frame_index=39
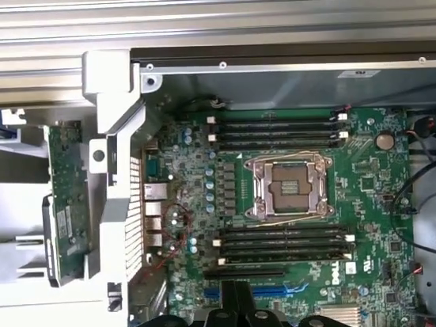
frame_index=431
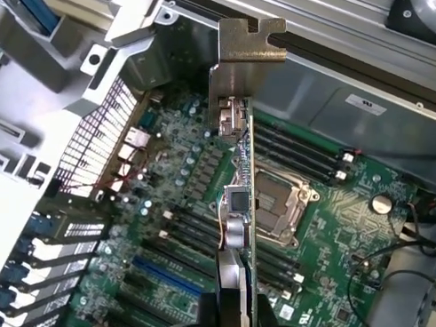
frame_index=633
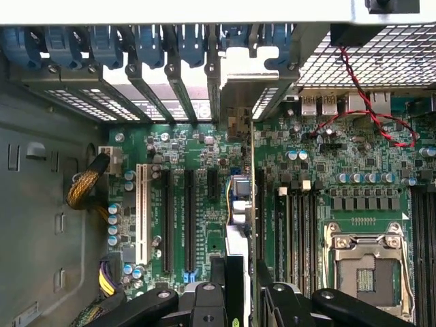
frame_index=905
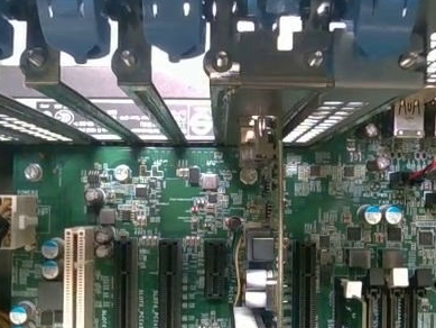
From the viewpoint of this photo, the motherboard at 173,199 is 20.6 cm away.
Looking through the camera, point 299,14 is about 9.5 cm away.
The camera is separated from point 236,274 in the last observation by 20.1 cm.
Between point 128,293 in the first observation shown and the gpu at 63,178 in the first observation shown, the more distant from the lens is the gpu at 63,178 in the first observation shown.
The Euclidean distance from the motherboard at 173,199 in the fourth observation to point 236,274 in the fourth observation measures 4.5 cm.
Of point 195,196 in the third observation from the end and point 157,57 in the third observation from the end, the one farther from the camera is point 195,196 in the third observation from the end.
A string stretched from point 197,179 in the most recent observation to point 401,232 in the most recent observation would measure 9.9 cm.
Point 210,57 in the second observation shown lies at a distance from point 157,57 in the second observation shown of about 5.6 cm.
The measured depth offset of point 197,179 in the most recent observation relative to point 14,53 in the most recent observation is 10.9 cm.
